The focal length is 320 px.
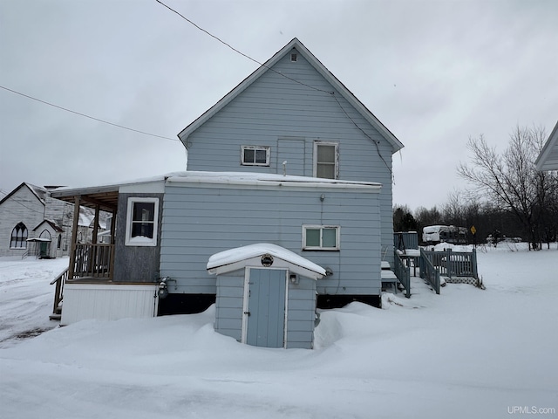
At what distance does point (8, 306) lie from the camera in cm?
1112

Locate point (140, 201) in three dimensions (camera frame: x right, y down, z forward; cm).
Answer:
(-390, -23, 917)

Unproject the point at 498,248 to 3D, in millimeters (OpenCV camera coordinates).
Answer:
(19121, 3383, 28328)

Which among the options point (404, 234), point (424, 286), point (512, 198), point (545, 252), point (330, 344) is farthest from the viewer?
point (512, 198)

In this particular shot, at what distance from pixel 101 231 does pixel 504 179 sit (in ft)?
140

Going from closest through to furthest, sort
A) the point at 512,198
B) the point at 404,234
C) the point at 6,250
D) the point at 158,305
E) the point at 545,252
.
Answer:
1. the point at 158,305
2. the point at 404,234
3. the point at 545,252
4. the point at 512,198
5. the point at 6,250

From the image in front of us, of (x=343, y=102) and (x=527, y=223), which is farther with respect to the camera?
(x=527, y=223)

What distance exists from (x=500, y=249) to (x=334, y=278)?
962 inches

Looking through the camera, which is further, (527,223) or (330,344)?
(527,223)

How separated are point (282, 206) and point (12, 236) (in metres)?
38.2

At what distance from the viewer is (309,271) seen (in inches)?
278

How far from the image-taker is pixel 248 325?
7078mm

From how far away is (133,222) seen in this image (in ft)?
30.0

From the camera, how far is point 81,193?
29.6 ft

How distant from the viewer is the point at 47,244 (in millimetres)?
33406

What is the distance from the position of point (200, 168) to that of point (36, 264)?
23.2m

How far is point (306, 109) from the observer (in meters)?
12.9

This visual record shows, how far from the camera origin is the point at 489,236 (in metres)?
37.3

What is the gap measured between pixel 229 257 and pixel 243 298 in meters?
0.96

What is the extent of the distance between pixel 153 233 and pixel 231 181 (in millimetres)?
2679

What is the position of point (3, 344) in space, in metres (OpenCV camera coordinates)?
(-6.07, 2.96, 7.15)

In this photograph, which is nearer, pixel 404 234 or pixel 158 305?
pixel 158 305

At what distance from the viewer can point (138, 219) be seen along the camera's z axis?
936 centimetres
